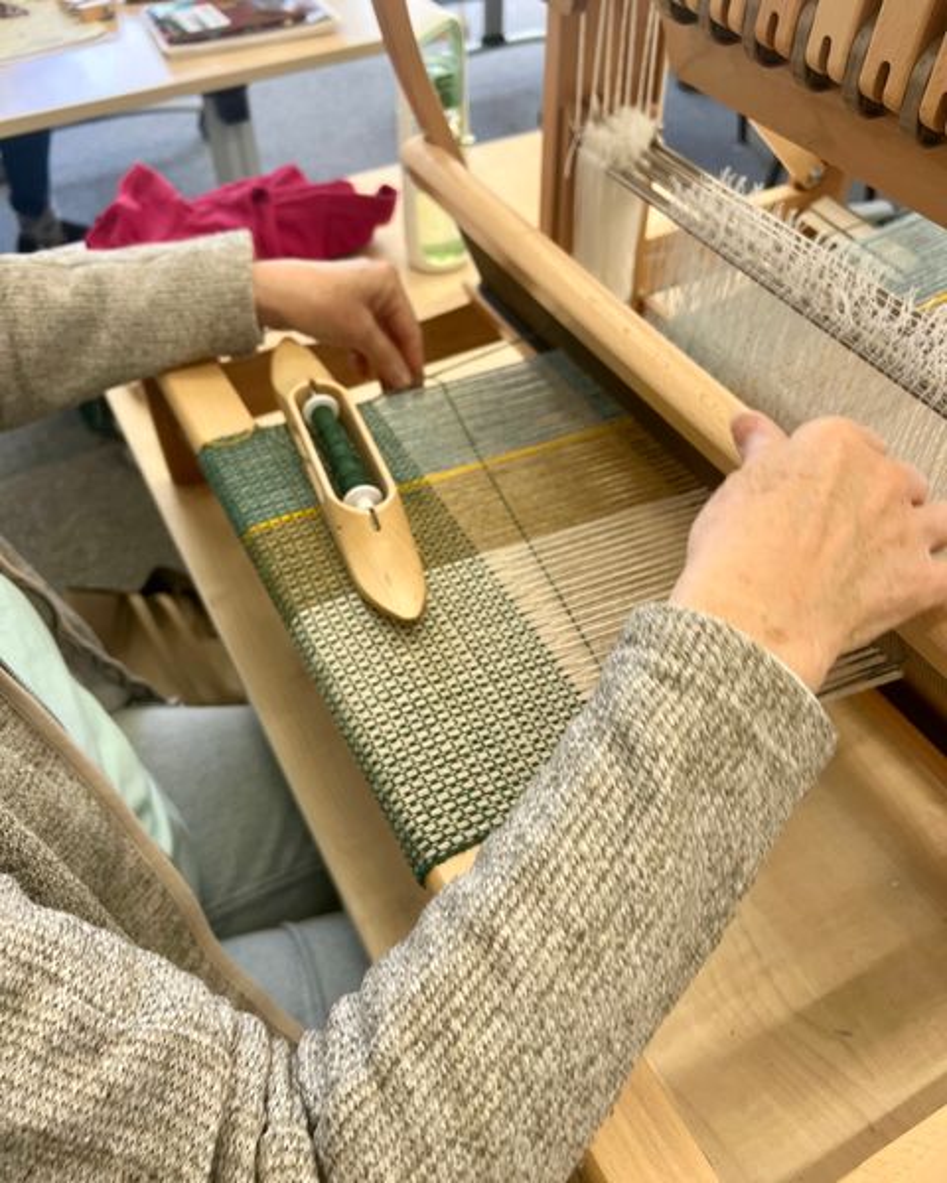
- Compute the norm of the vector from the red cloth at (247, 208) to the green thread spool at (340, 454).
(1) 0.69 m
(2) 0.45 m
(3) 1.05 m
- (1) 0.69 m
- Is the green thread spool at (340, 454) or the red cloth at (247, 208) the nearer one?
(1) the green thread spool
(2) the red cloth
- (1) the green thread spool
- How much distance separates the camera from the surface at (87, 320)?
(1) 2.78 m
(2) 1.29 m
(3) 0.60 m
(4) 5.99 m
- (2) 1.29 m
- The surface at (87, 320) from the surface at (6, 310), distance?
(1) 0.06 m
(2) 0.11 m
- (1) 0.06 m
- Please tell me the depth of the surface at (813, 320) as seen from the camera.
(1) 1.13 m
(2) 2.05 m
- (1) 1.13 m
